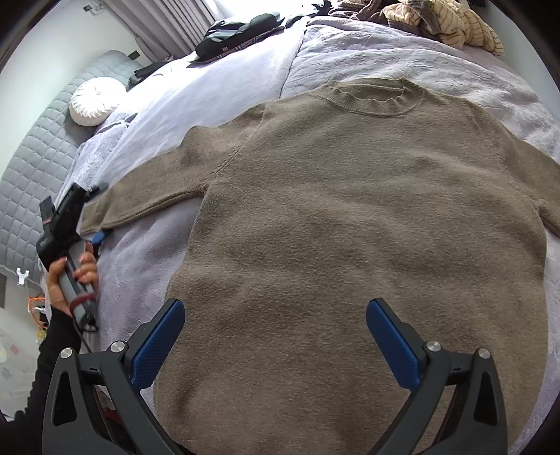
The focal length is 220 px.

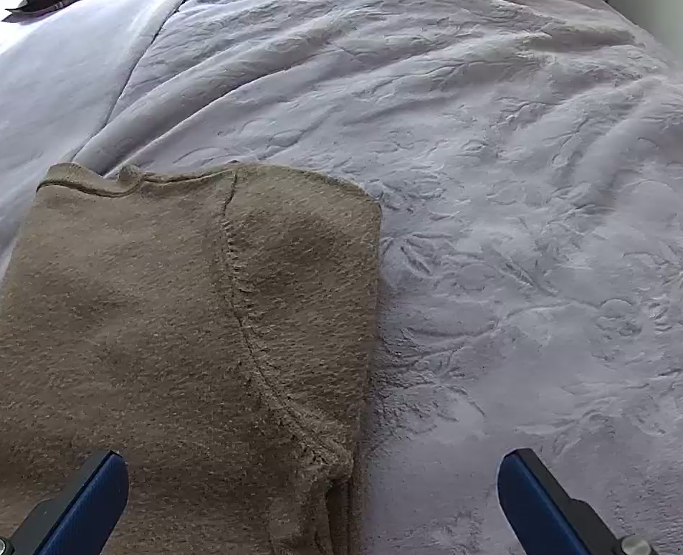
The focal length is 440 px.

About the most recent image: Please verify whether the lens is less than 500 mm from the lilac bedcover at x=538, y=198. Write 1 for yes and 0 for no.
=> 1
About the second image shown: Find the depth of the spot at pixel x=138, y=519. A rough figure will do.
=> Approximately 145 mm.
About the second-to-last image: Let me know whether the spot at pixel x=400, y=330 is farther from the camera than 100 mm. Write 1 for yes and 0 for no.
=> 0
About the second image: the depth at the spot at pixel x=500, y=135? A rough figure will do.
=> Approximately 347 mm.
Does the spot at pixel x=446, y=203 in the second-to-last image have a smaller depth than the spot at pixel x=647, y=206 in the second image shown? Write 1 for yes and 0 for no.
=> 1
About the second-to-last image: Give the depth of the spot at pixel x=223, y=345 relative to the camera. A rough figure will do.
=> Approximately 178 mm.
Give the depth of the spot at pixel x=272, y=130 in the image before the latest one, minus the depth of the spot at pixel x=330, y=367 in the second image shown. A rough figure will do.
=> 85 mm.
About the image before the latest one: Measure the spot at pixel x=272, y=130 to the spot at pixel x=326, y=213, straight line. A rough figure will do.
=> Approximately 147 mm.
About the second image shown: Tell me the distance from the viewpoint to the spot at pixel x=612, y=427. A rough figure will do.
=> Approximately 184 mm.
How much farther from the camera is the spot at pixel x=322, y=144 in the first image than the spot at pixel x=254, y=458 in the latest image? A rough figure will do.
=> 67 mm.
